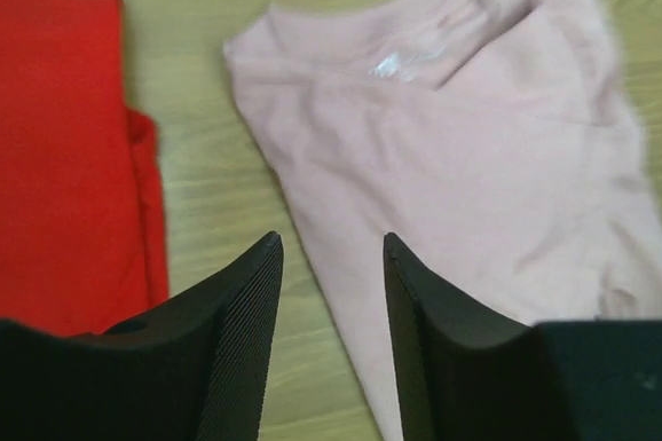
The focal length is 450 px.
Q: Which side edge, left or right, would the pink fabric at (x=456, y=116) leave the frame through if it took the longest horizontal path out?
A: Left.
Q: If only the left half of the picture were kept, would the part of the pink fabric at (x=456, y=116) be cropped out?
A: Yes.
